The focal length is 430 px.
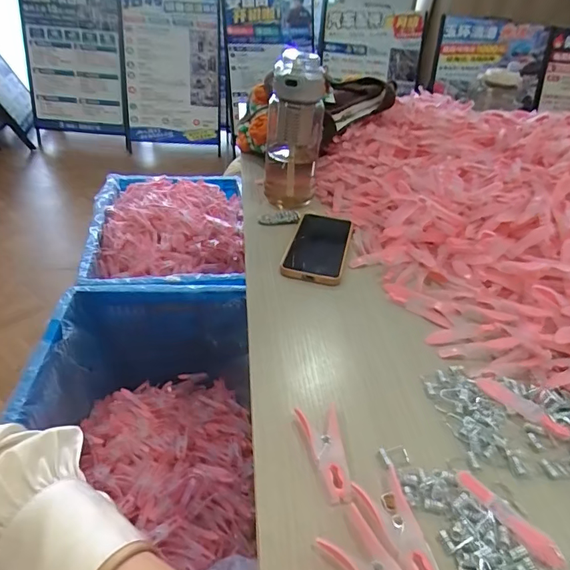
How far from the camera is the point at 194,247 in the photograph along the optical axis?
46.25 inches

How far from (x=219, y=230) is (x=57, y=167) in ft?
5.01

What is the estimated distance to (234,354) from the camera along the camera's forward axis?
1033 millimetres

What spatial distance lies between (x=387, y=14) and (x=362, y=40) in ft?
0.70

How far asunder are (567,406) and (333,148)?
0.53m

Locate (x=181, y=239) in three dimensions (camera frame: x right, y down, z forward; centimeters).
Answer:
(-28.3, -12.4, 119.1)

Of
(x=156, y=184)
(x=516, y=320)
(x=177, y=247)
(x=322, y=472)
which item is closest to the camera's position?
(x=322, y=472)

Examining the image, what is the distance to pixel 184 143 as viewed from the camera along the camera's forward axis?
2663 millimetres

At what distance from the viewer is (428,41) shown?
2.43m

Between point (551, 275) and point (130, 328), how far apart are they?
0.85 metres

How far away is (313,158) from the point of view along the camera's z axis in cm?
65.8

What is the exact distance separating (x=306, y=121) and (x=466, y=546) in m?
0.53

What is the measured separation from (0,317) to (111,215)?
23.87 inches

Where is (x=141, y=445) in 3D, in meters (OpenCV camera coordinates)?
(-0.280, 0.313, 0.847)

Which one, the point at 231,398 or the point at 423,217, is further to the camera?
the point at 231,398

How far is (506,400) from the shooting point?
38.6 cm

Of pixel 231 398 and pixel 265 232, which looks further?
pixel 231 398

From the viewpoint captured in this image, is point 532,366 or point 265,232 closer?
point 532,366

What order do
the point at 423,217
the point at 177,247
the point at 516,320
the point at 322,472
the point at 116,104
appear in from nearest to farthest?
the point at 322,472, the point at 516,320, the point at 423,217, the point at 177,247, the point at 116,104

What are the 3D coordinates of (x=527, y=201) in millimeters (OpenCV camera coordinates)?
(316, -108, 567)

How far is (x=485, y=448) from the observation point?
0.35 meters

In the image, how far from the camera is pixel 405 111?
2.596 feet

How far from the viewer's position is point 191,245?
1.18 m
